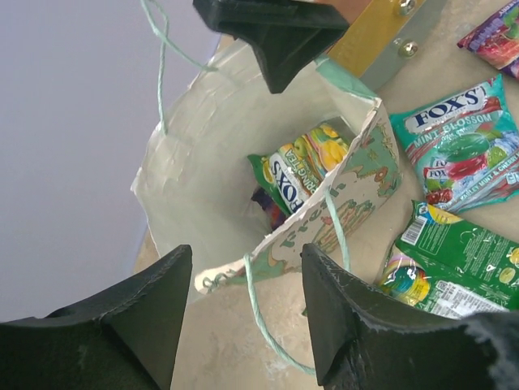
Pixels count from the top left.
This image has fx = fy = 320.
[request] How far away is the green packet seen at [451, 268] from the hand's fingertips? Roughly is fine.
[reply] The distance from the fingertips to the green packet seen at [451, 268] is 32 centimetres.
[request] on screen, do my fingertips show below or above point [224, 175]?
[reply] In the picture, the fingertips are below point [224, 175].
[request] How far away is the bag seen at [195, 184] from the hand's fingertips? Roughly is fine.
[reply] The distance from the fingertips to the bag seen at [195, 184] is 23 centimetres.
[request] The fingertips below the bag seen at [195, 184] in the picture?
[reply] Yes.
